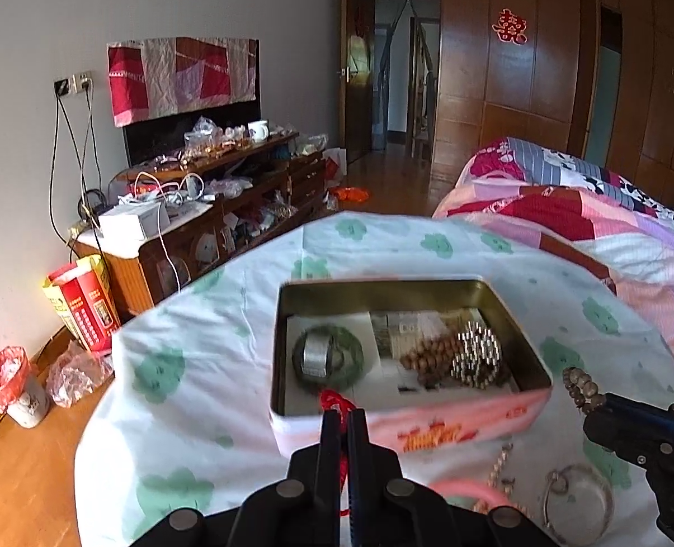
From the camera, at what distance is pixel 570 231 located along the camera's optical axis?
0.688m

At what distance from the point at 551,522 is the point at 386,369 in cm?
17.9

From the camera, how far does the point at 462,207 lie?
37.08 inches

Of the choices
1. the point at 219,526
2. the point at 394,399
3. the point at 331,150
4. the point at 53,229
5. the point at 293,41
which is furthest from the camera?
the point at 331,150

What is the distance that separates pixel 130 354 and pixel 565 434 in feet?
1.230

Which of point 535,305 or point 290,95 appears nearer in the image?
point 535,305

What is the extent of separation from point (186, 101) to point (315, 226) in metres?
1.232

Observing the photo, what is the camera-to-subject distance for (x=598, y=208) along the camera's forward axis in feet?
2.274

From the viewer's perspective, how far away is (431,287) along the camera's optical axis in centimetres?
31.9

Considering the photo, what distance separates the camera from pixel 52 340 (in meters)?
1.006

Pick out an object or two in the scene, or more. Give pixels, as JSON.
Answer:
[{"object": "thin silver bangle", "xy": [579, 504]}]

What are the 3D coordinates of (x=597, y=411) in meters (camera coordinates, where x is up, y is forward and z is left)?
(-0.061, 0.122, -0.128)

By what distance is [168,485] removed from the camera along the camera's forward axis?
0.162 m

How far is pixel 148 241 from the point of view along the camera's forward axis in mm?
949

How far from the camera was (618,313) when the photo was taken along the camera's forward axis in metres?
0.326

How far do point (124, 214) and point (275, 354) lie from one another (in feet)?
3.198

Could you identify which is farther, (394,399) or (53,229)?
(53,229)

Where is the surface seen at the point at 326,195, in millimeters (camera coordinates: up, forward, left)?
(514, 2230, 69)
